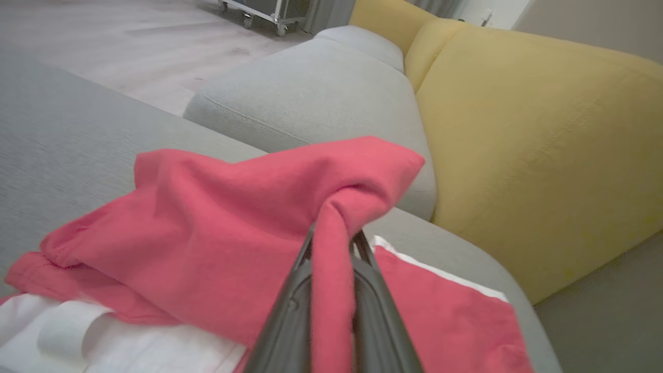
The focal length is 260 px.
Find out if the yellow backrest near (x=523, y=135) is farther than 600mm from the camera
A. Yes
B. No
B.
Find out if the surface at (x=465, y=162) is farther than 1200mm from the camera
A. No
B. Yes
A.
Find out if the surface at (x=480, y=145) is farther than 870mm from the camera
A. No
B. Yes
A.
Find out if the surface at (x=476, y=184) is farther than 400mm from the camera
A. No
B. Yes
B.
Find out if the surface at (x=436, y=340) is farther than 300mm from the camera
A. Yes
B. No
B.
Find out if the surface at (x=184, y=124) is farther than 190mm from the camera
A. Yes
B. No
A.
